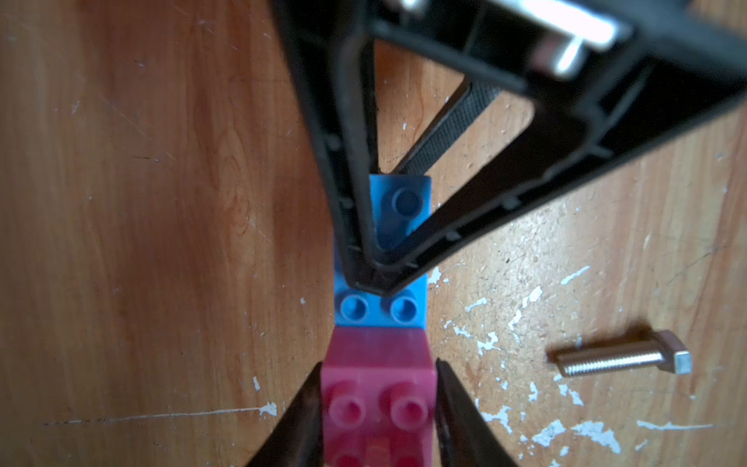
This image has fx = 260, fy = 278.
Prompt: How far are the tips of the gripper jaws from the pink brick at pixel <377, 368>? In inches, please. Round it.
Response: 1 in

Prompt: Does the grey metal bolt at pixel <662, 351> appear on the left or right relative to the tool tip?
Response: Right

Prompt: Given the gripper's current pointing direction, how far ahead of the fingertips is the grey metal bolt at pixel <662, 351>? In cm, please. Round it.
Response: 4 cm

